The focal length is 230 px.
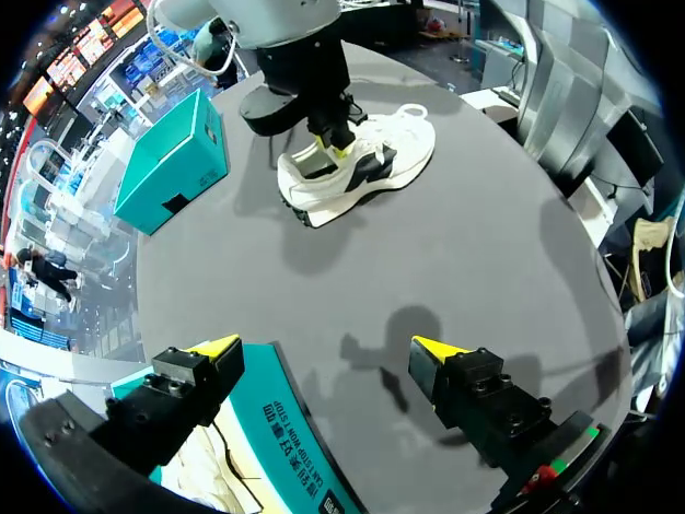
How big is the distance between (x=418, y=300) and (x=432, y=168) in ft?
0.765

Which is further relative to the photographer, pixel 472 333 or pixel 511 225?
pixel 511 225

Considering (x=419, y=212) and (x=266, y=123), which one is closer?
(x=266, y=123)

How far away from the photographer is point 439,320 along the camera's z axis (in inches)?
11.31

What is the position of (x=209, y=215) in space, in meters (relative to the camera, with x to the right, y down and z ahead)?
(-0.287, -0.089, 0.437)

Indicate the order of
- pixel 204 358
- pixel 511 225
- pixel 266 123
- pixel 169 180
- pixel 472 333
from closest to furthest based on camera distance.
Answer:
pixel 204 358 → pixel 266 123 → pixel 472 333 → pixel 511 225 → pixel 169 180

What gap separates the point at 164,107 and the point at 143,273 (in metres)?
4.434

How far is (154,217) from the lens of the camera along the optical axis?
0.435m

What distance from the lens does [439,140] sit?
391mm

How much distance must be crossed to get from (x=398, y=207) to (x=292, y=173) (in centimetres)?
17.2

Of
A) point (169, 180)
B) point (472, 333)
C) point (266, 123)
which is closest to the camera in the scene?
point (266, 123)

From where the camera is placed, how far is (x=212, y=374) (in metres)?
0.070

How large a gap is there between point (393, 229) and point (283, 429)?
0.315m

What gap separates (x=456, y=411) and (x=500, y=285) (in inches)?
11.48

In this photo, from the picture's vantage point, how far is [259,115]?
0.564 ft

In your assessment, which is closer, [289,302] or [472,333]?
[472,333]

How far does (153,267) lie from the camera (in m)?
0.431

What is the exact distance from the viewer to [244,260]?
37.9cm

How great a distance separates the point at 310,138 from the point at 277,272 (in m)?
0.302

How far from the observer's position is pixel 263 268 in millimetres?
366

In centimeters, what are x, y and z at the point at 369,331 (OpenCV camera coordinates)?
(3.7, 10.1, 30.2)

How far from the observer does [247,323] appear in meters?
0.338

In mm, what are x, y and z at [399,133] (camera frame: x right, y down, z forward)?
(91, -192, 319)
